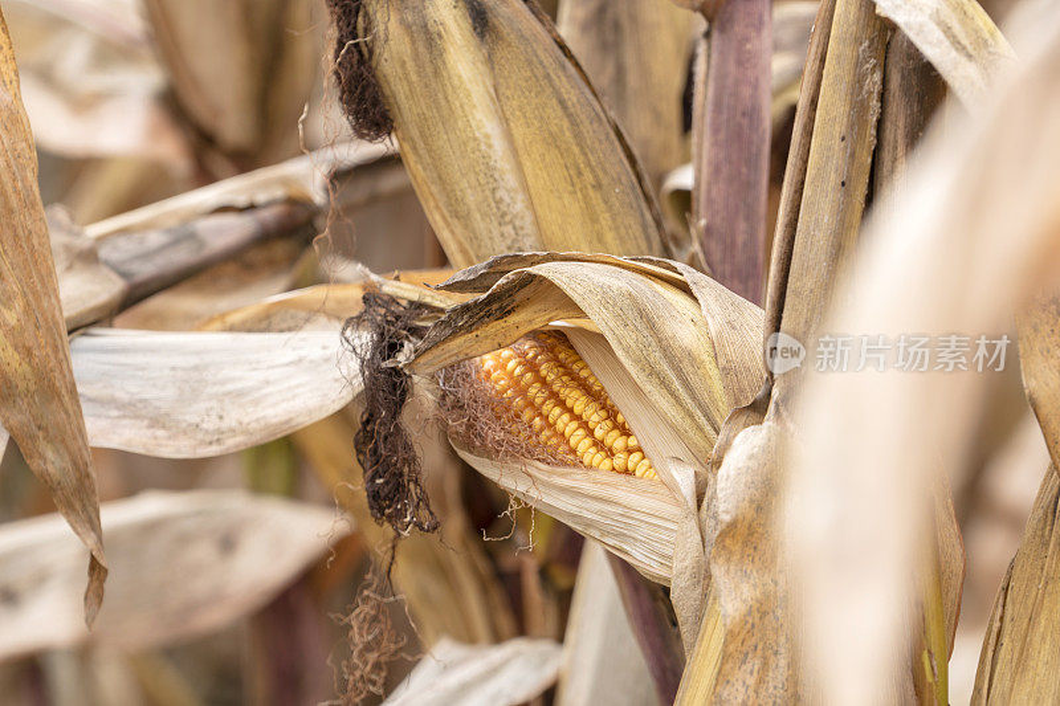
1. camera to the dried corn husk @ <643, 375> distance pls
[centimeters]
35.3 centimeters
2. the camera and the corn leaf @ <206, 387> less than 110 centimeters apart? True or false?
true
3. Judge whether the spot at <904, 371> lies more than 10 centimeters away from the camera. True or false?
true
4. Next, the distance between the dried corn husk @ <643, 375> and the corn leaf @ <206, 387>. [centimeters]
19.0 centimeters
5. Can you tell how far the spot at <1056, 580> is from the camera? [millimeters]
314 millimeters
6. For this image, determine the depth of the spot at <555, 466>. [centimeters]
39.0 centimeters
